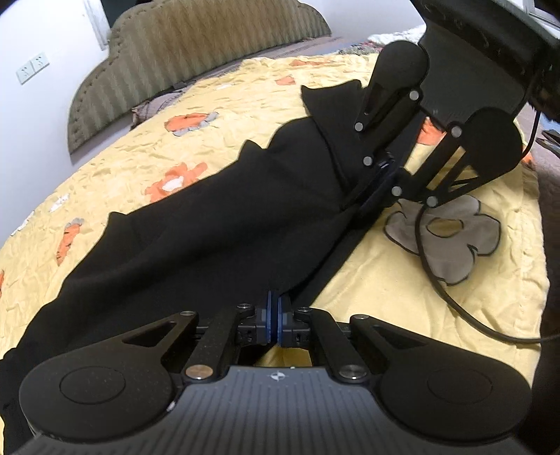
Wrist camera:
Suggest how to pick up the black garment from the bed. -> Pinch a raised fold and lift gently.
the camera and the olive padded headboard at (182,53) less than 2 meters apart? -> Yes.
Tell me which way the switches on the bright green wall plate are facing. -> The wall plate is white, not green.
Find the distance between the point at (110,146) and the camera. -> 0.60 meters.
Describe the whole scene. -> A black piece of clothing lies spread across a bed with a patterned cover, in front of a padded headboard and a pale wall. A black robotic arm with a cable reaches in from the right, and dark gripper parts fill the bottom of the view.
